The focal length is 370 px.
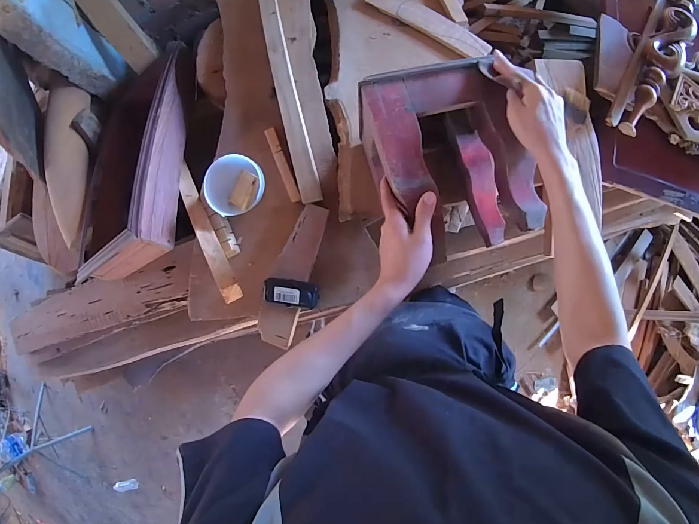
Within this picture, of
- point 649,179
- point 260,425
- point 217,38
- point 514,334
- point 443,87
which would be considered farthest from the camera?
point 514,334

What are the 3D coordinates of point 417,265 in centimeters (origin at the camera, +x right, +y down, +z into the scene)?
(8.6, 0.4, 46.3)

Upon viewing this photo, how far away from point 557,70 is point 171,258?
3.266 feet

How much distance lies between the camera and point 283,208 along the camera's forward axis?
0.735 metres

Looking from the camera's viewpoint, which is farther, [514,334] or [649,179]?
[514,334]

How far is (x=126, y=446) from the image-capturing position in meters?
1.577

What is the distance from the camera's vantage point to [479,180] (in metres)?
0.636

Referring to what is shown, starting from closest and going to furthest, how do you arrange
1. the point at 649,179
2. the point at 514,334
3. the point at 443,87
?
the point at 443,87 < the point at 649,179 < the point at 514,334

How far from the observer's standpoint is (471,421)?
0.295 metres

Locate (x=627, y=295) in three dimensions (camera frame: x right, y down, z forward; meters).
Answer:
(1.442, 0.187, 1.517)

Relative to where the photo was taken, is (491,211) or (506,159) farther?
(491,211)

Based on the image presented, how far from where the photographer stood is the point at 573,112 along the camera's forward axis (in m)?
0.627

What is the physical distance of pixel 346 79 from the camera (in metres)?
0.737

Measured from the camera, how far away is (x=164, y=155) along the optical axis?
2.397 feet

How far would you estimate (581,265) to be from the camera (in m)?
0.374

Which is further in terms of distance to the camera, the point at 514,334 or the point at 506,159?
the point at 514,334

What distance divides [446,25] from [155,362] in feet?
4.549

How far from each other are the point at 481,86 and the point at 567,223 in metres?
0.236

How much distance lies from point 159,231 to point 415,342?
54.6 cm

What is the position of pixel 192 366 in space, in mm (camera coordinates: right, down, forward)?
(-769, 496, 1607)

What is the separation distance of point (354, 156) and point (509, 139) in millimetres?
337

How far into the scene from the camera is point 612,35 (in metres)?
0.576

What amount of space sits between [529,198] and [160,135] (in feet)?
2.515
